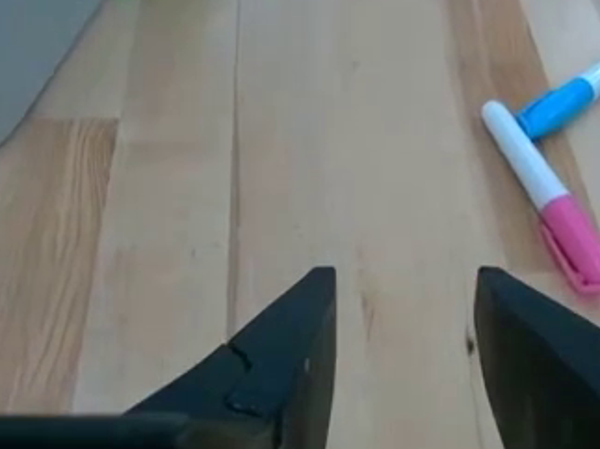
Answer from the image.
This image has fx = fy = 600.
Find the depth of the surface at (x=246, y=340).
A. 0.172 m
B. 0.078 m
B.
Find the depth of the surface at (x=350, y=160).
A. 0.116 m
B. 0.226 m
B.
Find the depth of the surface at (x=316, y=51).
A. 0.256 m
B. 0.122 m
A.
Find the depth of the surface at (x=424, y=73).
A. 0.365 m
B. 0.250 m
B.
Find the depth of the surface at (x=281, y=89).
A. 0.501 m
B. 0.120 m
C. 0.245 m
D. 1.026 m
C.
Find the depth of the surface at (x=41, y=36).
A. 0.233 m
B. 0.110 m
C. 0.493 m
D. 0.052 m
A.
